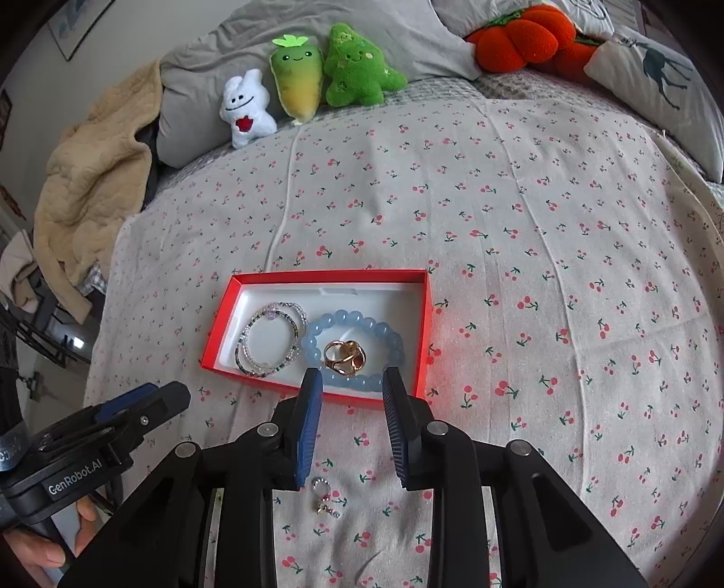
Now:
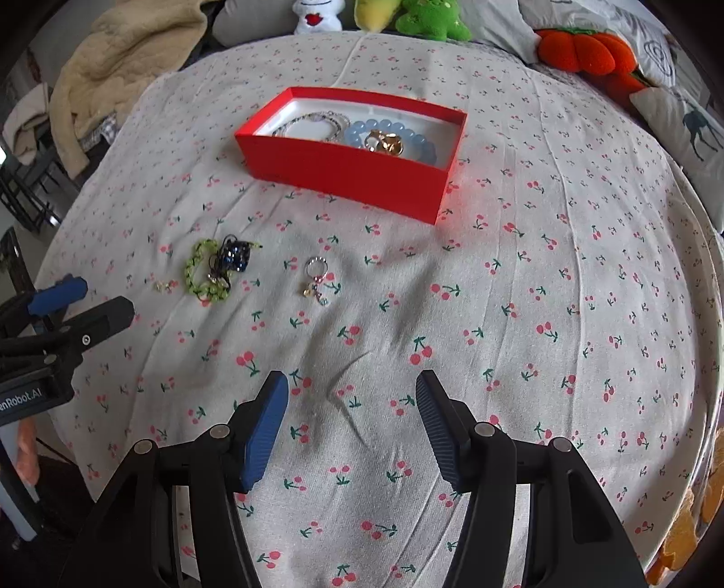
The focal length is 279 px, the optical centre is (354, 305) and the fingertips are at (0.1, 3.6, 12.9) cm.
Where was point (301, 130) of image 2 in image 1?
[259, 337]
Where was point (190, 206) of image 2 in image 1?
[195, 421]
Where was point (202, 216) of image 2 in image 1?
[208, 435]
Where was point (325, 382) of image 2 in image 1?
[352, 575]
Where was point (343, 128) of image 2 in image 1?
[300, 333]
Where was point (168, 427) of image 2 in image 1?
out of view
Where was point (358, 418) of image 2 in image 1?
out of view
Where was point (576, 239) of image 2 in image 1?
[580, 359]
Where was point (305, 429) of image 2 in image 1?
out of view
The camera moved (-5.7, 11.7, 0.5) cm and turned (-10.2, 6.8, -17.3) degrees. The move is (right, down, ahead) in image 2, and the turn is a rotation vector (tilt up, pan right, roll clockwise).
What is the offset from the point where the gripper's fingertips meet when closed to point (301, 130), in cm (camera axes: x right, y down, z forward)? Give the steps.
In image 1: (259, 337)
Lens distortion: too large to triangulate
Depth ≈ 21.4 cm
Right of the camera ≈ -4.8 cm
Down from the camera ≈ -16.0 cm
From the fingertips = (right, down, depth) − fingertips = (-4.8, -16.0, 21.4) − (0.1, 3.6, 12.9) = (-4.9, -19.6, 8.5) cm
If I closed now, would that point be between the fingertips? no
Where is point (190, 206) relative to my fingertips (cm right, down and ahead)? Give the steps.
In image 1: (195, 421)
Lens distortion: too large to triangulate
Depth ≈ 22.3 cm
Right of the camera ≈ -15.8 cm
Down from the camera ≈ -9.6 cm
From the fingertips = (right, down, depth) − fingertips = (-15.8, -9.6, 22.3) − (0.1, 3.6, 12.9) = (-15.9, -13.2, 9.4) cm
If I closed now, would that point be between the fingertips? no
